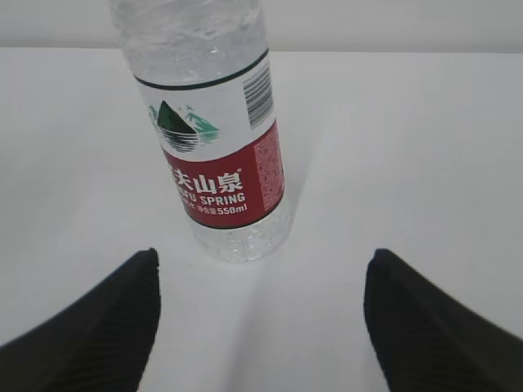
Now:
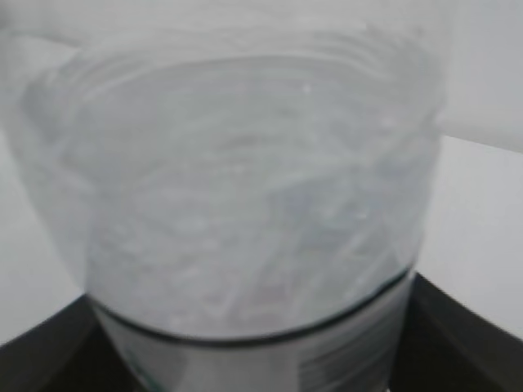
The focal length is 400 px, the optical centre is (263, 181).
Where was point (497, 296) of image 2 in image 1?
[350, 130]
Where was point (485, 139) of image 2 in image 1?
[338, 49]
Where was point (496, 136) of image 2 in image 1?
[344, 46]
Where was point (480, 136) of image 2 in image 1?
[334, 48]
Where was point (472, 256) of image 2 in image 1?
[336, 115]
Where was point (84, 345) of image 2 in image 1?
on the gripper
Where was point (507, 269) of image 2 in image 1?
[355, 116]
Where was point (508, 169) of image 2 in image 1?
[352, 64]
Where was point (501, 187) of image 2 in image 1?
[349, 75]
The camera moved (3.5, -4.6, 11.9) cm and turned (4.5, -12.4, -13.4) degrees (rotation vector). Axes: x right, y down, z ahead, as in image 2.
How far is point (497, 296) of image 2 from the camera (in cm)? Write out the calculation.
In image 1: (350, 130)
Lens distortion: small
Without the rotation = (350, 130) rotated by (-4.5, 12.4, 13.4) degrees = (452, 192)
Shift in y = 192 − 296 = -104 px
Pixels from centre = 192 − 181 = 11 px
Depth = (focal length × move down − pixels from centre × move ahead) / shift = (400 × (-4.6) − 11 × 11.9) / (-104) = (-1840 − 130.9) / (-104) = -1970.9 / (-104) = 19.0 cm
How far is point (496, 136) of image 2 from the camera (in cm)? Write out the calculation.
In image 1: (344, 46)
Lens distortion: small
Without the rotation = (344, 46) rotated by (-4.5, 12.4, 13.4) degrees = (464, 105)
Shift in x = 464 − 496 = -32 px
Pixels from centre = 464 − 263 = 201 px
Depth = (focal length × move right − pixels from centre × move ahead) / shift = (400 × 3.5 − 201 × 11.9) / (-32) = (1400 − 2391.9) / (-32) = -991.9 / (-32) = 31.0 cm
